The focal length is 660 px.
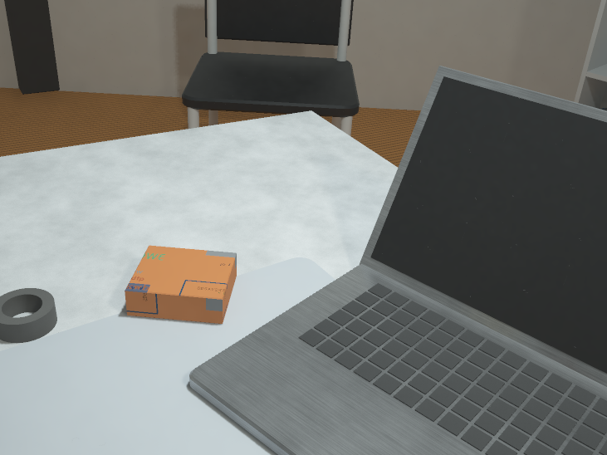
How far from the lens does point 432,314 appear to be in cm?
58.1

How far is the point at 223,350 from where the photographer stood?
0.526 metres

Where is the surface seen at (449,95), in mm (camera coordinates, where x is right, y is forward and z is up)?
(135, 612, 122)

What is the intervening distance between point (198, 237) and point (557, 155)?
0.363 meters

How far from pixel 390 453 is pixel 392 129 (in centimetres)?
238.0

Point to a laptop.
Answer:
(467,306)

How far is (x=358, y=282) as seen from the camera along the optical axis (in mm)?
618

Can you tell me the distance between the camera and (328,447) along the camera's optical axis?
1.470 ft

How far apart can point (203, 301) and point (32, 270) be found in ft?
0.617

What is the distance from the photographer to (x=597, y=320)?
52.2 cm

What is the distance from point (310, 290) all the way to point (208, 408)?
0.173 m

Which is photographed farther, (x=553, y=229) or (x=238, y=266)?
(x=238, y=266)

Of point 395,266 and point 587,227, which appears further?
point 395,266

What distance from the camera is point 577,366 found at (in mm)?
527

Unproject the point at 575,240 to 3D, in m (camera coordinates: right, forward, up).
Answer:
(0.221, 0.537, -0.010)

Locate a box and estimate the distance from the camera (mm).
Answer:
(182, 285), 573 mm

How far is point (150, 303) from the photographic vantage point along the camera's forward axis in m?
0.568

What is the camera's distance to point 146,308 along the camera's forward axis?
57.1 cm

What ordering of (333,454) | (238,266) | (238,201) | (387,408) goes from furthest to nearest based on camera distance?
(238,201)
(238,266)
(387,408)
(333,454)
